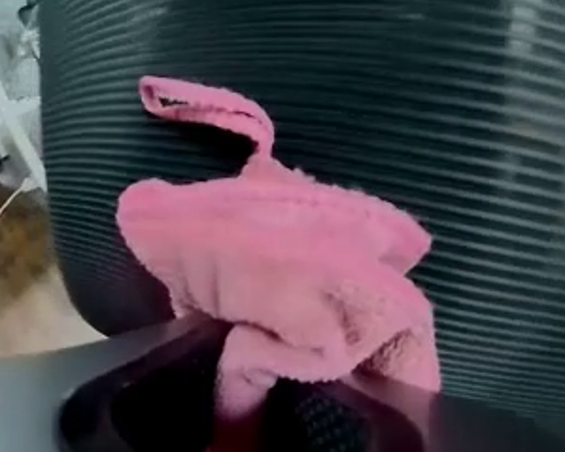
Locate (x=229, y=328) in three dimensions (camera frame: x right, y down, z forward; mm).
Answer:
(-17, 34, 93)

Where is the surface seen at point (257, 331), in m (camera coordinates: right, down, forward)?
(-0.007, 0.033, 0.088)

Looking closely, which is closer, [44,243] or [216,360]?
[216,360]

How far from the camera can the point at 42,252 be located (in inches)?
37.13

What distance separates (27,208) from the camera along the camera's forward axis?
1.115 m

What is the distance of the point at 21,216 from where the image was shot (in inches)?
42.37

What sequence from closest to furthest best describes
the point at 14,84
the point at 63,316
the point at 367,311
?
the point at 367,311 → the point at 63,316 → the point at 14,84

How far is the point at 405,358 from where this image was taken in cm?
8.4

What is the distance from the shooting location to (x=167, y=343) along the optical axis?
73 mm

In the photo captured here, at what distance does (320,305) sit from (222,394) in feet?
0.153

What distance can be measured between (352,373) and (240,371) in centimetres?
3.4

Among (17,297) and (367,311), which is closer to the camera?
(367,311)

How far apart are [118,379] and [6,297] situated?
125.0cm

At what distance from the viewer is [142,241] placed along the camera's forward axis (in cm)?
8.7

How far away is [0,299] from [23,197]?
0.685 meters

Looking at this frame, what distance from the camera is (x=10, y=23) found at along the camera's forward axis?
5.320ft

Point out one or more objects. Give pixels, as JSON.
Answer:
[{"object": "pink cloth", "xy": [286, 250]}]

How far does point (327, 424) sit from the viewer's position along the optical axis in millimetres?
74
